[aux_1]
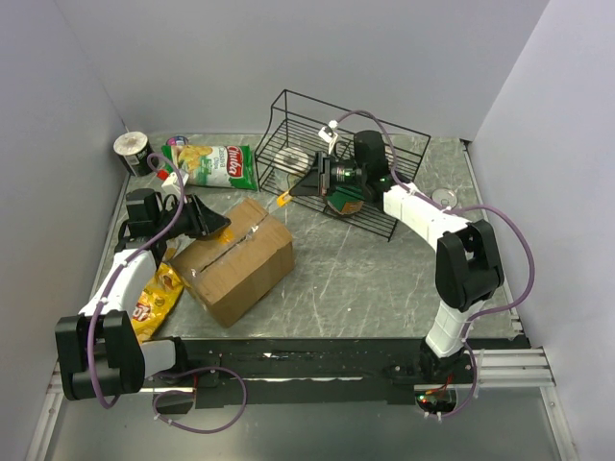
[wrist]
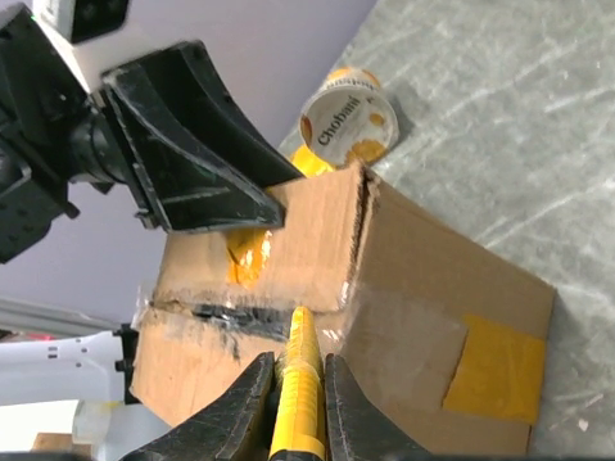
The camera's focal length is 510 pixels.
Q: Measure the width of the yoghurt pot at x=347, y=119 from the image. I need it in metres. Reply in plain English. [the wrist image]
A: 0.091 m, roughly.
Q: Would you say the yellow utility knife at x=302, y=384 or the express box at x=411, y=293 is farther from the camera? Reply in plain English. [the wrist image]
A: The express box is more distant.
